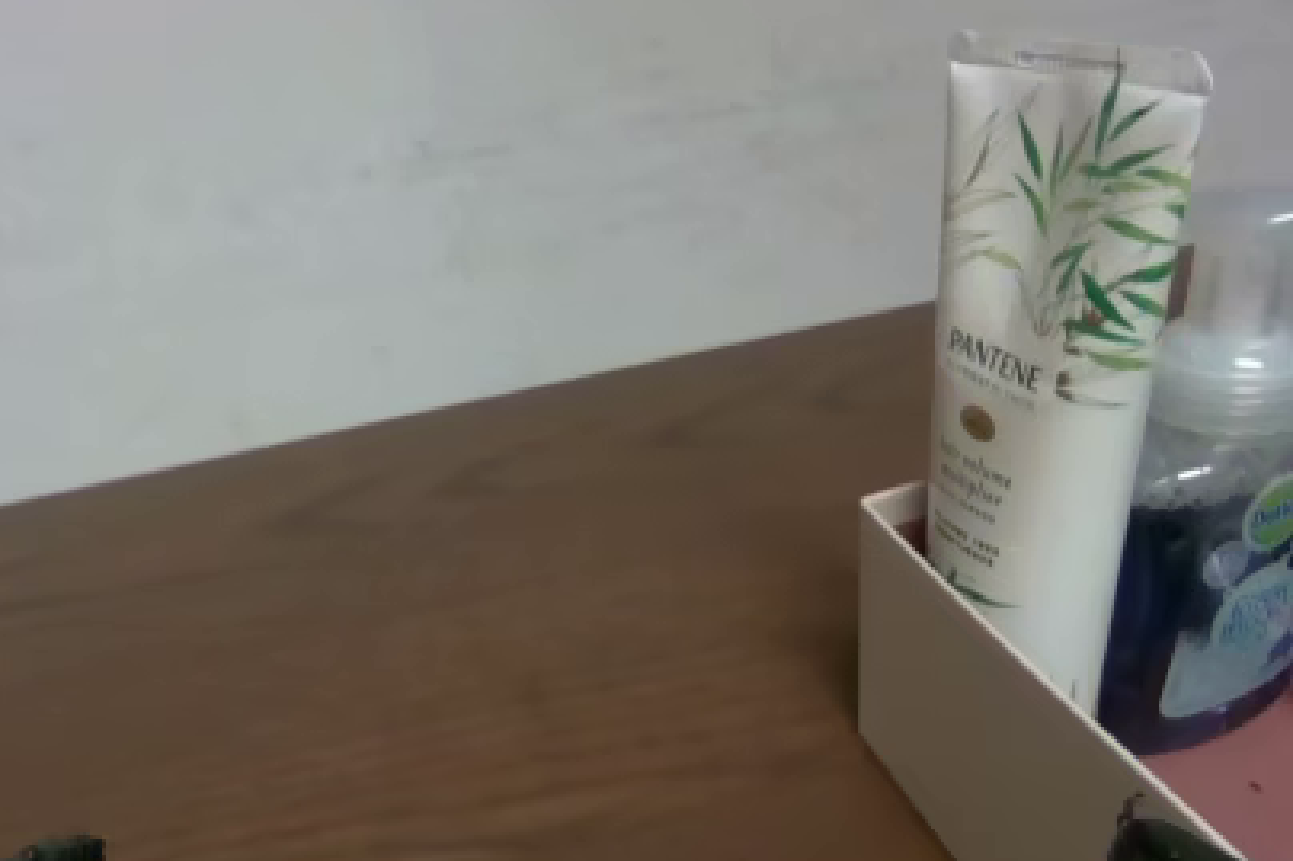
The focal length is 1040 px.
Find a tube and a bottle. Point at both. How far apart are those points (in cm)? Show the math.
Tube: pixel (1070, 113), depth: about 21.7 cm
Bottle: pixel (1249, 436), depth: about 27.2 cm
Gap in the image plane: about 9.7 cm
Depth gap = 27.2 - 21.7 = 5.5 cm
Distance = sqrt(gap in the image plane^2 + depth gap^2) = sqrt(9.7^2 + 5.5^2) = 11.2 cm
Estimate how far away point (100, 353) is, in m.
0.56
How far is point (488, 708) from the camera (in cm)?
38.5
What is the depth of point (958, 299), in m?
0.26
